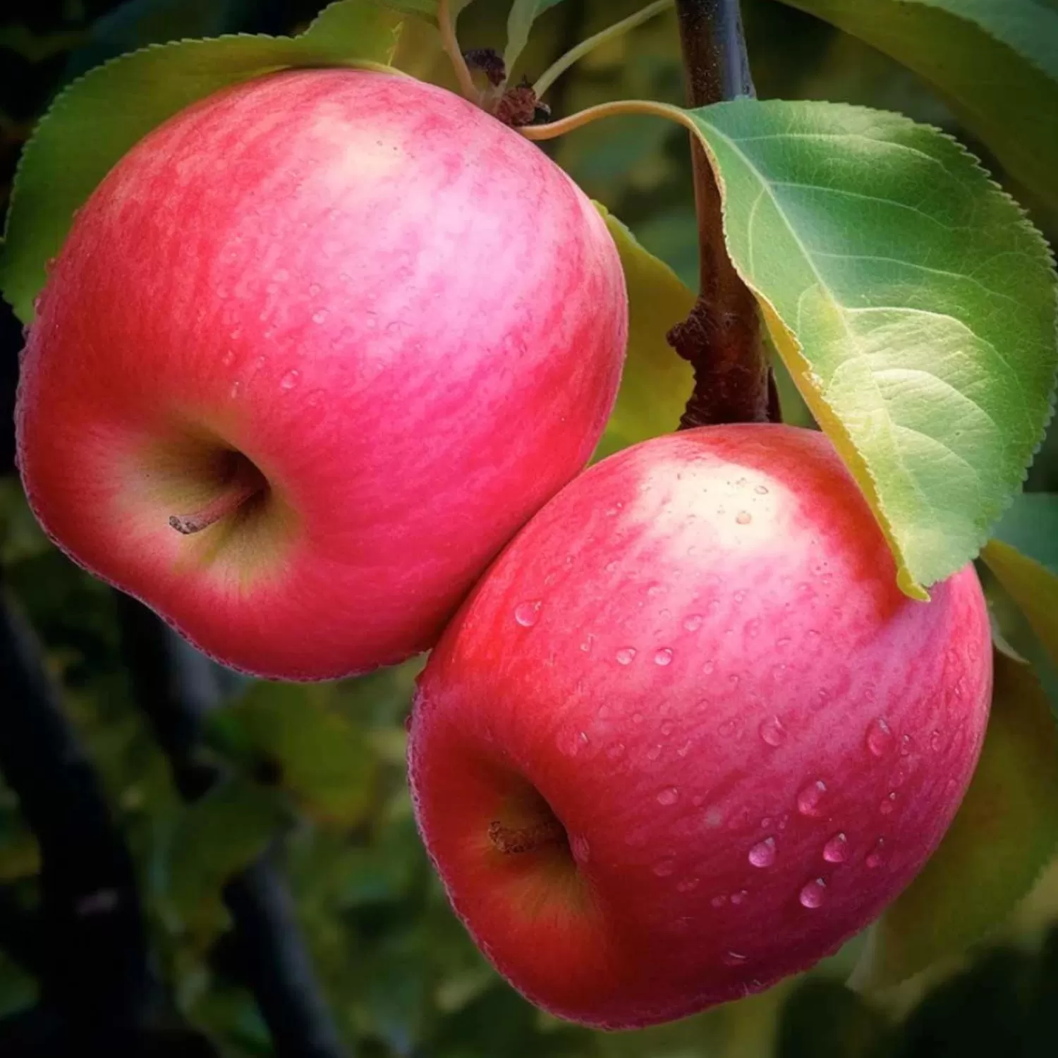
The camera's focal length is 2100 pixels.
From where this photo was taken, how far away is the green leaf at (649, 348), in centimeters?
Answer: The green leaf at (649, 348) sits about 31.0 cm away.
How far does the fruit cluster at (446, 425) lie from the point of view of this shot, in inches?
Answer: It's 9.6 in away.
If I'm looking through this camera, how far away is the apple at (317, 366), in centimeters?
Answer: Around 23.9 cm.
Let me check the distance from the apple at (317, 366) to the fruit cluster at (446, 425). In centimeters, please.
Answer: Somewhere around 1.7 cm.
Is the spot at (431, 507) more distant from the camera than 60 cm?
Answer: no
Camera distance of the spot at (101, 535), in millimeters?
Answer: Close to 264 mm.
